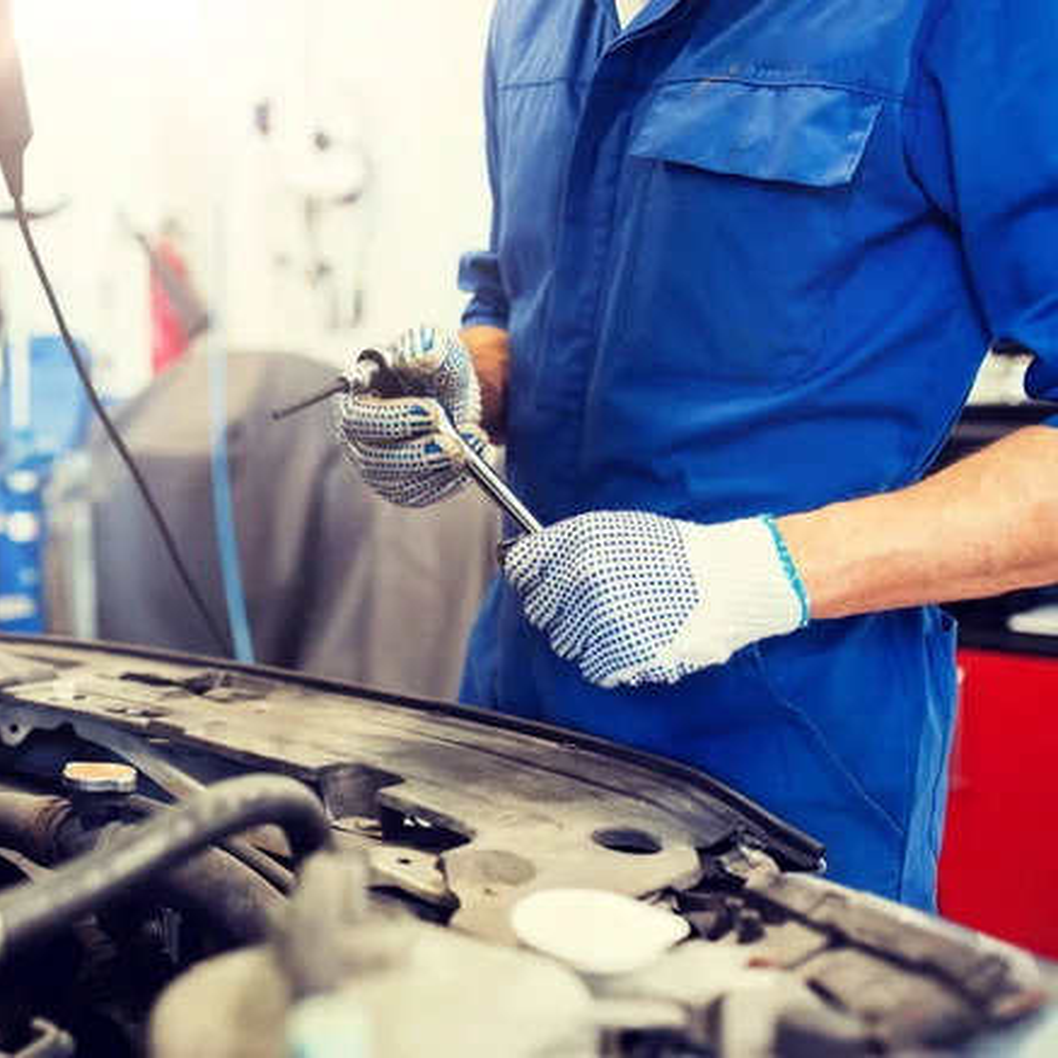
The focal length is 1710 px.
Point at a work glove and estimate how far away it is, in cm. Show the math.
Location: (655, 593)
Edge pixels: (510, 583), (805, 593)
Size in pixels = sqrt((805 - 510)^2 + (593 - 583)^2) = 295 px
Real size ≈ 16.1 cm
Depth = focal length * real size / size in pixels = 1710 * 16.1 / 295 = 93.3 cm
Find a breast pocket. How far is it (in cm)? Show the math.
Location: (740, 228)
Edge pixels: (699, 375), (781, 88)
Size in pixels = sqrt((781 - 699)^2 + (375 - 88)^2) = 298 px
Real size ≈ 17.4 cm
Depth = focal length * real size / size in pixels = 1710 * 17.4 / 298 = 99.8 cm
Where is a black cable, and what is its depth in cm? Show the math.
Location: (114, 433)
Edge pixels: (13, 201), (225, 655)
Size in pixels = sqrt((225 - 13)^2 + (655 - 201)^2) = 501 px
Real size ≈ 34.0 cm
Depth = focal length * real size / size in pixels = 1710 * 34.0 / 501 = 116.0 cm
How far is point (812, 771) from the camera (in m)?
0.992
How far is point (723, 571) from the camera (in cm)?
92.8
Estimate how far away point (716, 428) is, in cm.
100.7
